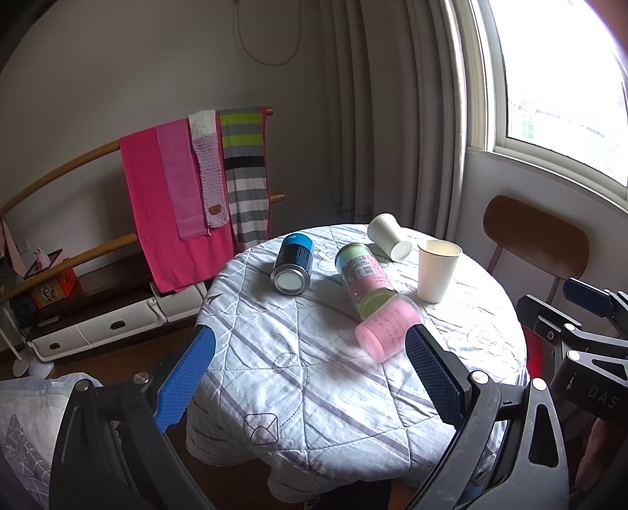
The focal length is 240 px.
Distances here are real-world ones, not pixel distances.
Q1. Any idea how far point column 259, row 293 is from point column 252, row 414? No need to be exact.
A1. 9 inches

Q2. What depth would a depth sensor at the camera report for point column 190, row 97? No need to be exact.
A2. 40 inches

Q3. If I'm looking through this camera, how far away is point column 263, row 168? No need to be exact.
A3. 44 inches

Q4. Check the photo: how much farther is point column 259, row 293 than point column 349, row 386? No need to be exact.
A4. 6 inches

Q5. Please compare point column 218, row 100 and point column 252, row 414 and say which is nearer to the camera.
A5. point column 252, row 414

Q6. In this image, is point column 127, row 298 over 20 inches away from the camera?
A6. yes

